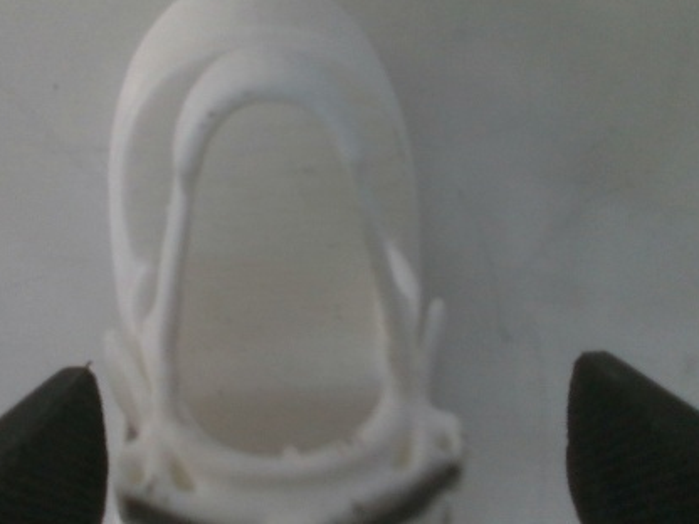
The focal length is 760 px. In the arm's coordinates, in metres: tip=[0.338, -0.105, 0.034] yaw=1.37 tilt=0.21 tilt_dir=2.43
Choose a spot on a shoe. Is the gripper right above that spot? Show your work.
Shoe: at (269, 257)
Spot straight below the gripper: (332, 375)
Error right in the picture ≈ -0.009 m
Error up in the picture ≈ 0.022 m
Picture right, in the arm's axes = (cos(yaw), sin(yaw)) = (cos(1.37), sin(1.37)) = (0.199, 0.980)
Picture up, in the arm's axes = (-sin(yaw), cos(yaw)) = (-0.980, 0.199)
Move = error right * picture right + error up * picture up = -0.009 * (0.199, 0.980) + 0.022 * (-0.980, 0.199) = (-0.023, -0.004) m
Target = tip + move = (0.338, -0.105) + (-0.023, -0.004) = (0.315, -0.109) m
Length of the move = sqrt((-0.023)^2 + (-0.004)^2) = 0.023 m
Lined up (within 0.02 m)? 0.023 >= 0.02, so no
